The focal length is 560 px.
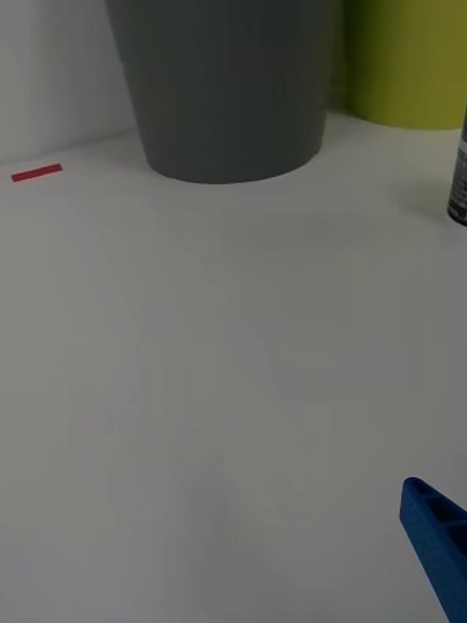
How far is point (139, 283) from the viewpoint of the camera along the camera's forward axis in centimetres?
34.5

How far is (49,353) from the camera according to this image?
29.4 centimetres

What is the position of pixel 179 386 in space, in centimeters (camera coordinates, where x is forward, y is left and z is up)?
(26.7, 2.6, -3.6)

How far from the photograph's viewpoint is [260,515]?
0.679 feet

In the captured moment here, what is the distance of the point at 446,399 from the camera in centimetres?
24.9

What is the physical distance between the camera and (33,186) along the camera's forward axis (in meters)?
0.48

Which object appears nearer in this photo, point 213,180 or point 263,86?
point 263,86

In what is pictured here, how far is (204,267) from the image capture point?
35.3cm

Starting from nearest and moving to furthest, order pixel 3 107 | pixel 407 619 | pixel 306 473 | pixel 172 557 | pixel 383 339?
pixel 407 619, pixel 172 557, pixel 306 473, pixel 383 339, pixel 3 107

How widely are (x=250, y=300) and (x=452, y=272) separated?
0.12m

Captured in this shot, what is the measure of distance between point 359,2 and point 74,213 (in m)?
0.30

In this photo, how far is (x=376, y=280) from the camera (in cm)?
32.7

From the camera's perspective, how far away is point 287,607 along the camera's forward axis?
178mm

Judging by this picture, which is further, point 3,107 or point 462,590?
point 3,107

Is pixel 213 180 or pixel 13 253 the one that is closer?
pixel 13 253

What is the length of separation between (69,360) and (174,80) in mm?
229

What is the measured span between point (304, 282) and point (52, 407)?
158mm

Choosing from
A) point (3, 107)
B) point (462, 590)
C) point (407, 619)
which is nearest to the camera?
point (462, 590)

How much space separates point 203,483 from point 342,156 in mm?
341

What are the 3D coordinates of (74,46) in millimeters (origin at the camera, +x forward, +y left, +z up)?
(500, 141, 235)

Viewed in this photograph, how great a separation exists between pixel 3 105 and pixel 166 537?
44.2 cm

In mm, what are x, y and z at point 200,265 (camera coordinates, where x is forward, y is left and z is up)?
(357, 21, 29)

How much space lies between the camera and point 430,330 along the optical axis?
0.943 feet
